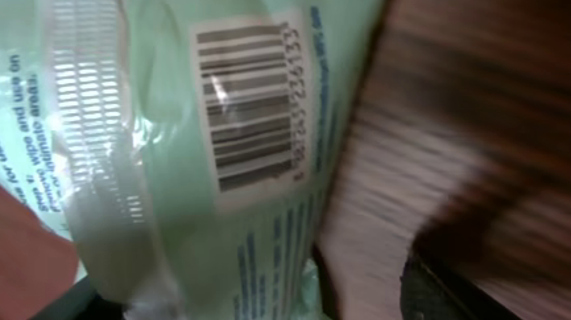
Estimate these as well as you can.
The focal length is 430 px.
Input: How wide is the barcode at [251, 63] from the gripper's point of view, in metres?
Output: 0.015 metres
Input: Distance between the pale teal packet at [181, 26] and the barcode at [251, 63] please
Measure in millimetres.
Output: 11 millimetres
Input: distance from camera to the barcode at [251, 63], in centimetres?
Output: 6.0 centimetres
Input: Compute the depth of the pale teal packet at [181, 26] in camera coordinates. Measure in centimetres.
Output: 5.9 centimetres
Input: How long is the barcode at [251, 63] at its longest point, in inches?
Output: 0.9 inches
